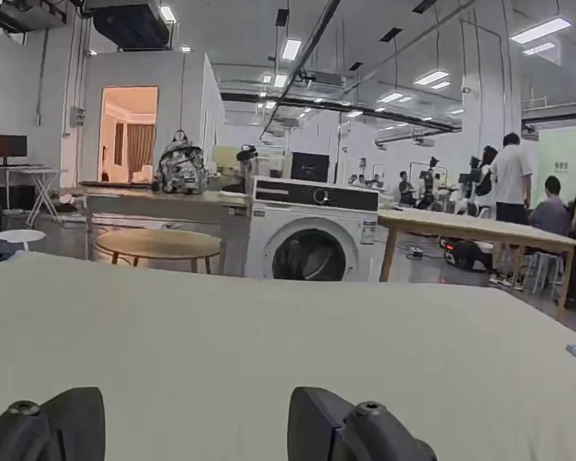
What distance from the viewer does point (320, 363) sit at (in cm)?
60.0

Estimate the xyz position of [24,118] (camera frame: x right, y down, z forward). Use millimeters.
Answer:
(-4544, -2106, 4690)

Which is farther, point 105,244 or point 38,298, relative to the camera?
point 105,244

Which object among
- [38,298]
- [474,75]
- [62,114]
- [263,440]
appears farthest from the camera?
[474,75]

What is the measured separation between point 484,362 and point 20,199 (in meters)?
5.922

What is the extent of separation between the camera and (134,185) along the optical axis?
1807mm

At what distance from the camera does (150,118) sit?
20.896 feet

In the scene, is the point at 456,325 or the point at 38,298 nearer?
the point at 38,298

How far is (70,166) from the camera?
214.11 inches

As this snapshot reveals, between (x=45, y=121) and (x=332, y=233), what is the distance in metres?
5.832

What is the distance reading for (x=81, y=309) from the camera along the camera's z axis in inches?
24.44

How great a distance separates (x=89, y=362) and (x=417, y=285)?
3.402 ft

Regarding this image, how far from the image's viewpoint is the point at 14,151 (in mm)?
4211

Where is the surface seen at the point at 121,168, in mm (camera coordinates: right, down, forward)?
(-3400, -1323, 6514)

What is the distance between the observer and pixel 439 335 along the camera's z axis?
2.544 feet

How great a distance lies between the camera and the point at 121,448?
0.313 m

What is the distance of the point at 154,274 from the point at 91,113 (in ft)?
20.679

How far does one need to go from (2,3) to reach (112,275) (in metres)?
5.898

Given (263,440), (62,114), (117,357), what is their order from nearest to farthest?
(263,440) < (117,357) < (62,114)

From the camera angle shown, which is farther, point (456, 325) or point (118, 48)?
point (118, 48)

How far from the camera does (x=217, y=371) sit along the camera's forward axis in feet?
1.702

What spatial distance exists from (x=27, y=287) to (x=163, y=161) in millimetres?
1172

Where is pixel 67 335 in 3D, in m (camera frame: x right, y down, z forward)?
(-0.384, 0.192, 0.508)
